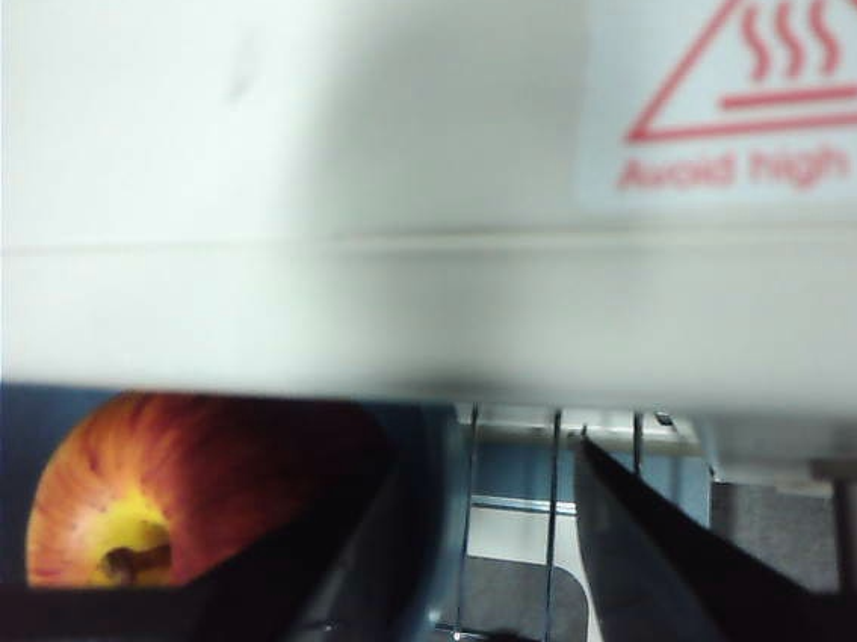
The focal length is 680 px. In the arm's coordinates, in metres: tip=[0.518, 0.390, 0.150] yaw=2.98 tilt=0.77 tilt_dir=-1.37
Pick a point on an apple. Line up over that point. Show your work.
Apple: pixel (167, 481)
Where the gripper would land: (495, 458)
Gap right in the picture ~ -0.056 m
Gap up in the picture ~ -0.006 m
Picture right, in the arm's axes = (cos(yaw), sin(yaw)) = (cos(2.98), sin(2.98)) = (-0.987, 0.161)
Picture up, in the arm's axes = (-sin(yaw), cos(yaw)) = (-0.161, -0.987)
Move = gap right * picture right + gap up * picture up = -0.056 * (-0.987, 0.161) + (-0.006) * (-0.161, -0.987) = (0.056, -0.003) m
Goal = tip + move = (0.518, 0.390) + (0.056, -0.003) = (0.574, 0.387) m
Distance to move = sqrt(0.056**2 + (-0.003)**2) = 0.056 m
Lined up before moving (within 0.02 m)? 0.056 >= 0.02, so no
